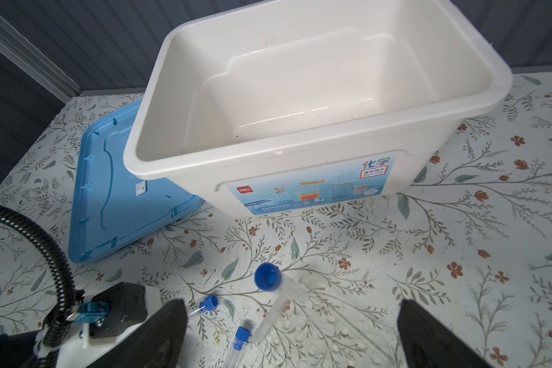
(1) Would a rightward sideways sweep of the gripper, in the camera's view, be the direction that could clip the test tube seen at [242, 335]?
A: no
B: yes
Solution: A
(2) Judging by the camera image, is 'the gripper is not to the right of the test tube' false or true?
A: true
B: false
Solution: B
